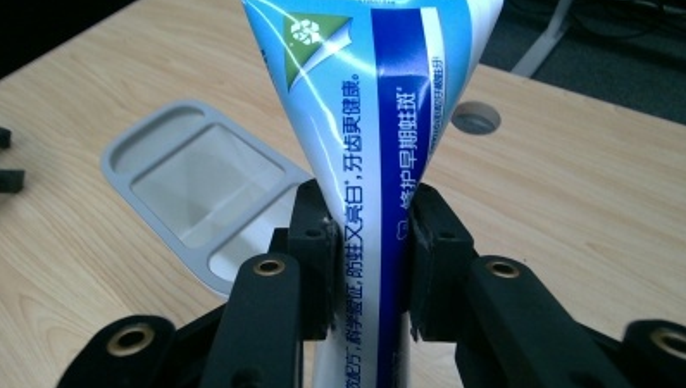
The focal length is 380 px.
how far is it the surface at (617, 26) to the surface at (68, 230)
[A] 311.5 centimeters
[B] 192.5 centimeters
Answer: [B]
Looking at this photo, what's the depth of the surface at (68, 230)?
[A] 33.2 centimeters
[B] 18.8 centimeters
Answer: [A]
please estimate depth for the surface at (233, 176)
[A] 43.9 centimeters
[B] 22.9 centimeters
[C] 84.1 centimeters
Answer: [B]
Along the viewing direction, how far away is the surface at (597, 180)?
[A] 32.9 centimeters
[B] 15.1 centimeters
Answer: [A]
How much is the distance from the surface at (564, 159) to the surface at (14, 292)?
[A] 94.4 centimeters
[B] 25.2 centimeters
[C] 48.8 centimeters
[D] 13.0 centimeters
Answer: [C]
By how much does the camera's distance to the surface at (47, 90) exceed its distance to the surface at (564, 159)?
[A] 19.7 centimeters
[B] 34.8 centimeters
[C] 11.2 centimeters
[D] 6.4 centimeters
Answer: [C]
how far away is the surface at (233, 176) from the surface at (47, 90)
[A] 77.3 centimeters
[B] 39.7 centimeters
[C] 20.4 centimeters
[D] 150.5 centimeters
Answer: [B]
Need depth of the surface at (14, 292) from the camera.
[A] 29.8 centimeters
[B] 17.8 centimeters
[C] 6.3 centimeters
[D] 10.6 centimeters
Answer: [A]
